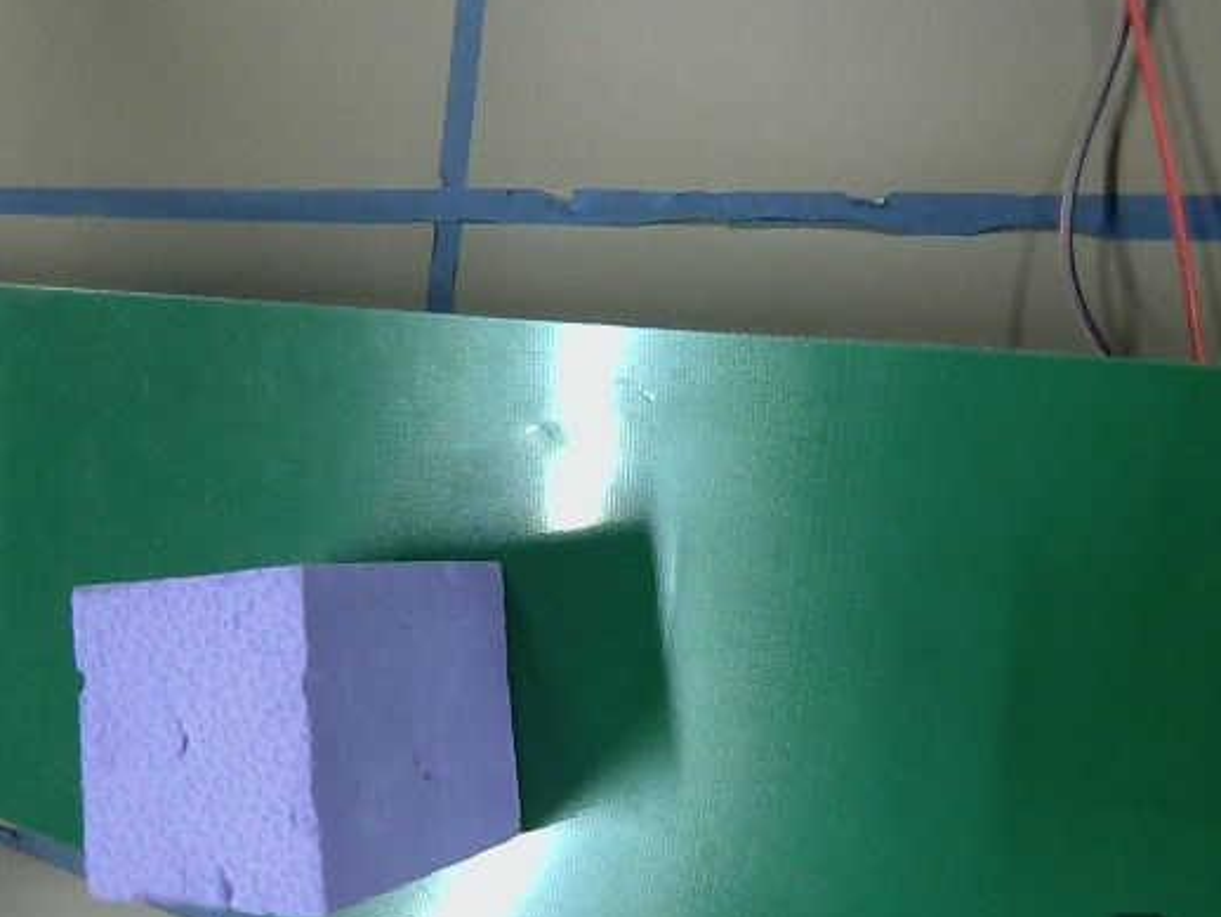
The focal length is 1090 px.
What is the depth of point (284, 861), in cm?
18.1
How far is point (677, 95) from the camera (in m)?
0.29
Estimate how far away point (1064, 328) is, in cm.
25.0
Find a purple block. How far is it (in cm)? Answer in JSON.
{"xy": [298, 734], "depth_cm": 18.0}
